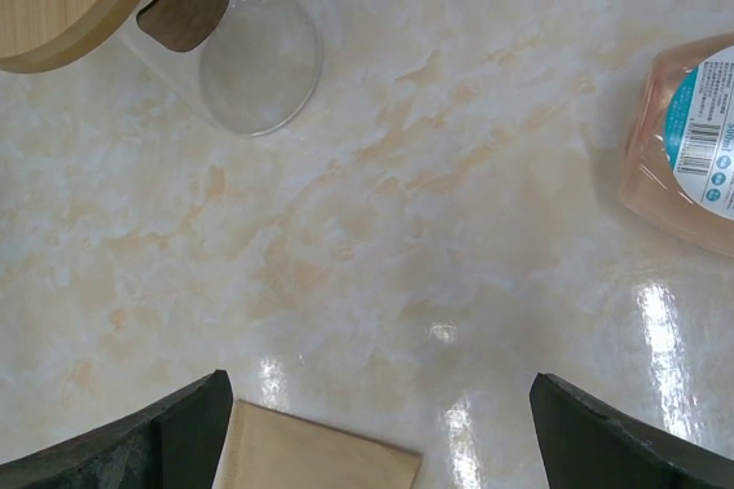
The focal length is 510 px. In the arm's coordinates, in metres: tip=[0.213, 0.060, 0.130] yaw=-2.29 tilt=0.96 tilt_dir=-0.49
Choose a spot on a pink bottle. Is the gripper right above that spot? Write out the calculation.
Pink bottle: at (724, 136)
Spot straight below the gripper: (455, 364)
Error right in the picture ≈ 0.110 m
Error up in the picture ≈ 0.088 m
Picture right, in the arm's axes = (cos(yaw), sin(yaw)) = (cos(-2.29), sin(-2.29)) = (-0.659, -0.752)
Picture up, in the arm's axes = (-sin(yaw), cos(yaw)) = (0.752, -0.659)
Move = error right × picture right + error up × picture up = 0.110 × (-0.659, -0.752) + 0.088 × (0.752, -0.659) = (-0.006, -0.141) m
Target = tip + move = (0.213, 0.060) + (-0.006, -0.141) = (0.207, -0.081) m
Distance to move = √((-0.006)² + (-0.141)²) = 0.141 m
Lined up (within 0.02 m)? 0.141 ≥ 0.02, so no
